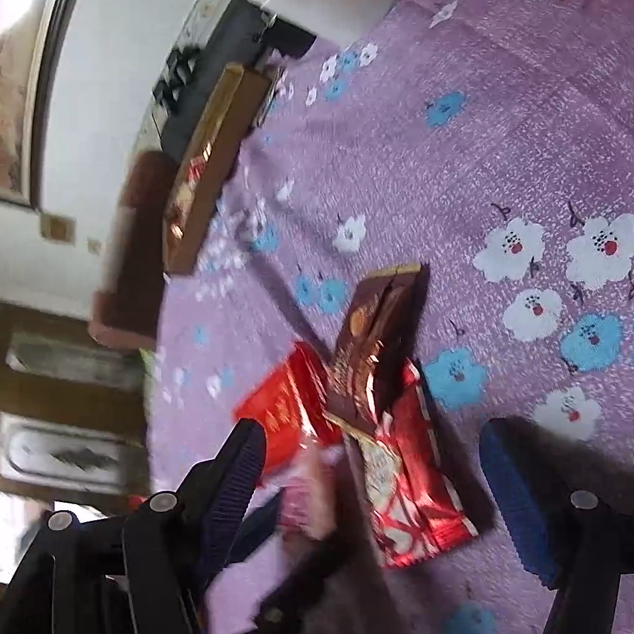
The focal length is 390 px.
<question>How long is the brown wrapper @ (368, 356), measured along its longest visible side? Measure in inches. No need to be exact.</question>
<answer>roughly 3 inches</answer>
